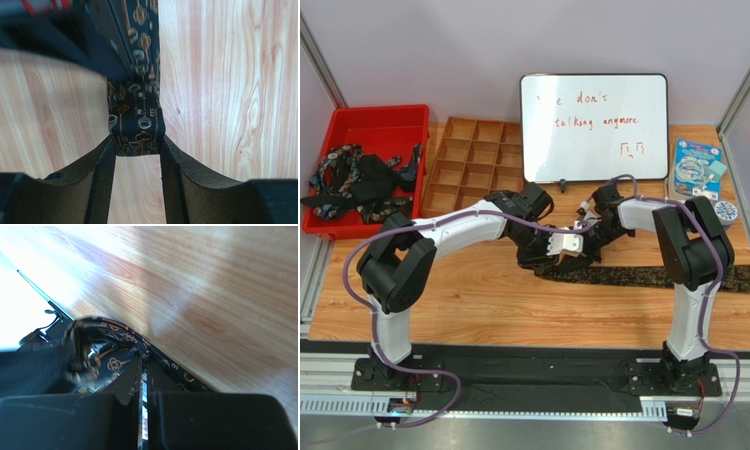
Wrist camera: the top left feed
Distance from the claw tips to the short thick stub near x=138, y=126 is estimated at 21 mm.
